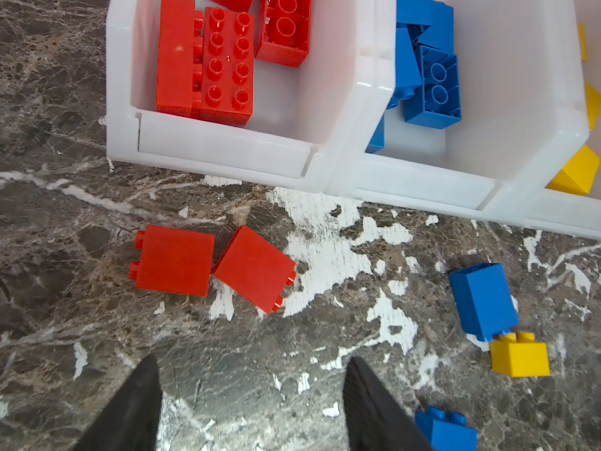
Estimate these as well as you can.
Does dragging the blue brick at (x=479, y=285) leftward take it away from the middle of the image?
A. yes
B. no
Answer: B. no
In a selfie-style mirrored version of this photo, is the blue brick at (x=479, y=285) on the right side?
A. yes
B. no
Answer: B. no
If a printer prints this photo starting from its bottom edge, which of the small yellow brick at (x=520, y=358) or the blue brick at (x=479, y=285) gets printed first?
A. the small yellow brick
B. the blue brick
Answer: A. the small yellow brick
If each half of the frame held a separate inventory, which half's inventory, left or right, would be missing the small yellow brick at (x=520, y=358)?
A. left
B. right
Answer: A. left
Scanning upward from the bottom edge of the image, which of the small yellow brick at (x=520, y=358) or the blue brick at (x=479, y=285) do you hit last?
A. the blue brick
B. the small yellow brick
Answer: A. the blue brick
